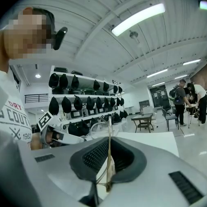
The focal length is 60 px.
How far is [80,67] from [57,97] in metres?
1.74

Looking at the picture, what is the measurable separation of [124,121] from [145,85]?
3661 mm

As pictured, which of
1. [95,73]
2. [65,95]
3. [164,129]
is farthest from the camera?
[95,73]

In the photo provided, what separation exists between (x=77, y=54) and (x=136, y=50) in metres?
1.98

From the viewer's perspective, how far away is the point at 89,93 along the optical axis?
1.47 m

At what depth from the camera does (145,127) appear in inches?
66.59

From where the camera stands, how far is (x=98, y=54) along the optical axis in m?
1.77

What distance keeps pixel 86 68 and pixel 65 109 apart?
6.480 ft

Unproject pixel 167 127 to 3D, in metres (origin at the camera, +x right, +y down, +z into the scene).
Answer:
(2.196, 0.850, 1.379)

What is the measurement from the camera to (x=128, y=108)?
4720mm

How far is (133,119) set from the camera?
70.58 inches

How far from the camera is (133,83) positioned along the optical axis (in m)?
4.00

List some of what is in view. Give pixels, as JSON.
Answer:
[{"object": "lens", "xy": [99, 127]}]

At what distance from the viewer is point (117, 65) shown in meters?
2.49

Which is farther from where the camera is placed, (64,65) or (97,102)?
(64,65)

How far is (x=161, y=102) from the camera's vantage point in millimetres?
3519

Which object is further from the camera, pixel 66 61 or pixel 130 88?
pixel 130 88

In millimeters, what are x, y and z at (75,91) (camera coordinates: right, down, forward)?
(-590, -244, 1254)
